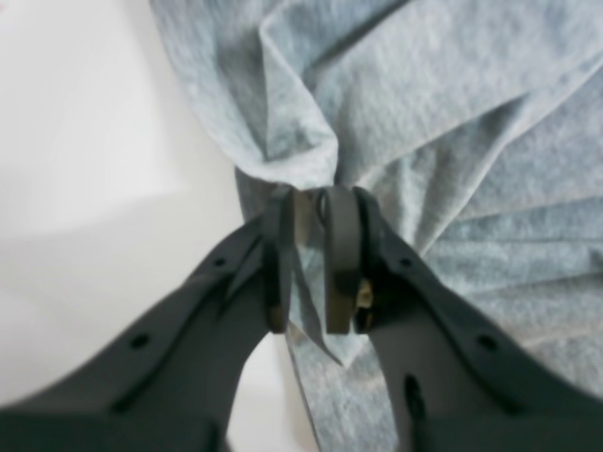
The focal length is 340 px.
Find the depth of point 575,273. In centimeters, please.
13.9 centimetres
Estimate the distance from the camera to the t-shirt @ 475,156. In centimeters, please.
12.7 centimetres
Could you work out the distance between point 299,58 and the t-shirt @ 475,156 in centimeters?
7.8 centimetres
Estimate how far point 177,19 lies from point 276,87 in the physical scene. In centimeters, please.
4.9 centimetres
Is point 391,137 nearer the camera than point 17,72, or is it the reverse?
point 391,137
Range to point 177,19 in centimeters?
13.7 centimetres
